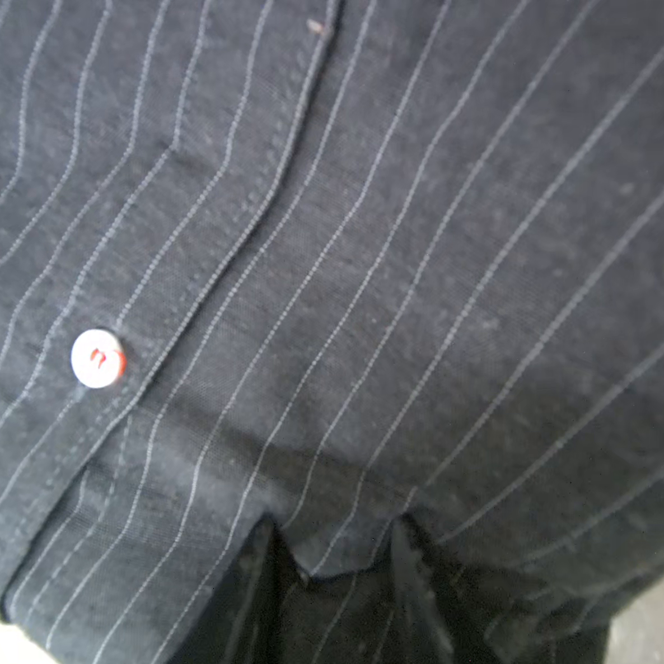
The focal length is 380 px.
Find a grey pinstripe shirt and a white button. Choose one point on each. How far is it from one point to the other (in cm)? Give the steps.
Grey pinstripe shirt: pixel (470, 255), depth ≈ 8.0 cm
White button: pixel (96, 348), depth ≈ 10.0 cm
Difference in the image plane ≈ 9.3 cm
Depth difference = 10.0 − 8.0 = 2.0 cm
Distance = √(difference in the image plane² + depth difference²) = √(9.3² + 2.0²) = 9.5 cm
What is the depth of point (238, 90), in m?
0.086
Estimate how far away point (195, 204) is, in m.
0.091
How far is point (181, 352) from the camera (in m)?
0.096
